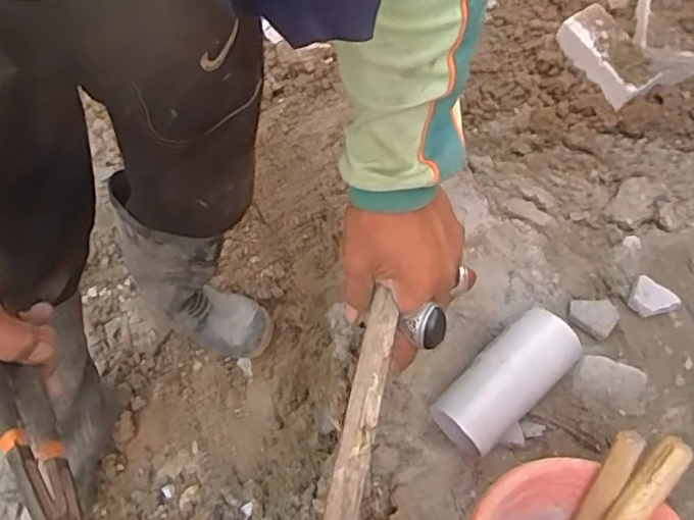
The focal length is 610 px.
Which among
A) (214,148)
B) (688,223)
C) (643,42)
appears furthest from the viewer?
(643,42)

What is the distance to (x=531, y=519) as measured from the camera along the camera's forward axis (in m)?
0.688

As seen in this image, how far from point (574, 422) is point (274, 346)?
487 millimetres

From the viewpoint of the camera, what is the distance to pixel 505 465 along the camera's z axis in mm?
788

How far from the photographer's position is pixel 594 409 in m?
0.819

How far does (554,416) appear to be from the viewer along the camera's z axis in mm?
829

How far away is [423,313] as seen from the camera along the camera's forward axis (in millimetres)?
445

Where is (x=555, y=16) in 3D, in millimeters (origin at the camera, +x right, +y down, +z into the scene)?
(427, -498, 1247)

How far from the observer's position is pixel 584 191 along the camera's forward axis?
0.999 metres

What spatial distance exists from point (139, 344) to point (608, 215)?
0.825m

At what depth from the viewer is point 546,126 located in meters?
1.176

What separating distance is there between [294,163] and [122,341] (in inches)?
17.28

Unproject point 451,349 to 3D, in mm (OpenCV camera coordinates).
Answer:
(148, 126, 859)

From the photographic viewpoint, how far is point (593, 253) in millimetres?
938

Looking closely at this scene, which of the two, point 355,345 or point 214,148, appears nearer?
point 214,148

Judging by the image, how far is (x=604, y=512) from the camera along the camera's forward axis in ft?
2.087

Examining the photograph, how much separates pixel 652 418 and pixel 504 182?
404 mm

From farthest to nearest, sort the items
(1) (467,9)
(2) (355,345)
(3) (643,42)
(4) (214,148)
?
(3) (643,42)
(2) (355,345)
(4) (214,148)
(1) (467,9)

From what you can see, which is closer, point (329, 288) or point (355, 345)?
point (355, 345)

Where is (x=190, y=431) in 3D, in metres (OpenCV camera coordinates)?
(-0.260, 0.285, 1.010)

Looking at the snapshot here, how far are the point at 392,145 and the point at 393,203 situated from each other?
45 mm

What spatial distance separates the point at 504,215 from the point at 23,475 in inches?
29.52

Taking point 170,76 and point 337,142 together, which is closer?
point 170,76
